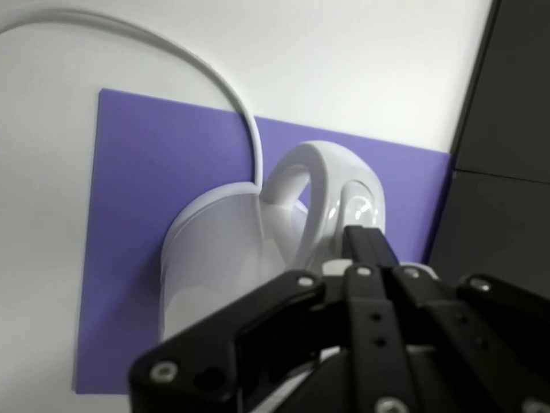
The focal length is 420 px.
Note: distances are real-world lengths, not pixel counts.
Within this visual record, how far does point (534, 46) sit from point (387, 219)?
192mm

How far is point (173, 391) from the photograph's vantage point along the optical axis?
3.22 inches

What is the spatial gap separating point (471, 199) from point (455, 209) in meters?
0.017

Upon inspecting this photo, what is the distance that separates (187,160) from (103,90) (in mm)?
74

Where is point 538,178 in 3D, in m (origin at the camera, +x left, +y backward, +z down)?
(-0.248, -0.389, -0.026)

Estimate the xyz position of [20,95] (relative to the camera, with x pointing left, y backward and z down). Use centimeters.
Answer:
(17.2, -29.1, -7.5)

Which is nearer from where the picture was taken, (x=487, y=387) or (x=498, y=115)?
(x=487, y=387)

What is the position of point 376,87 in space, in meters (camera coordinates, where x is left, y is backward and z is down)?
(-0.082, -0.337, -0.096)

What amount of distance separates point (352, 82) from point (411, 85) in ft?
0.169

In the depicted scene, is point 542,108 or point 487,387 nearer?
point 487,387

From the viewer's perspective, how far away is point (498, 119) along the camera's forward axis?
0.363 metres

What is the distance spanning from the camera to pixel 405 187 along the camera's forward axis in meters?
0.369

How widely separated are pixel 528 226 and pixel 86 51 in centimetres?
41.1

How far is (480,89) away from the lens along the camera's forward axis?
353 millimetres

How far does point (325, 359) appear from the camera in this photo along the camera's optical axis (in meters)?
0.094

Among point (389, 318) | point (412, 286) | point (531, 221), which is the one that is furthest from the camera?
point (531, 221)

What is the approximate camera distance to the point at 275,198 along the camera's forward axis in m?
0.281

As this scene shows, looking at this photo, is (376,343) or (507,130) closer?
(376,343)

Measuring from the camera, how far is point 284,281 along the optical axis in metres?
0.120

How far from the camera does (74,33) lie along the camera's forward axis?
0.286 meters

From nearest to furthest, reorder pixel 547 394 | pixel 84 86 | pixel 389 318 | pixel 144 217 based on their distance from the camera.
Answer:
pixel 547 394
pixel 389 318
pixel 84 86
pixel 144 217

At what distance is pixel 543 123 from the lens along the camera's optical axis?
14.69 inches

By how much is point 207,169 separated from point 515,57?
27.5 centimetres
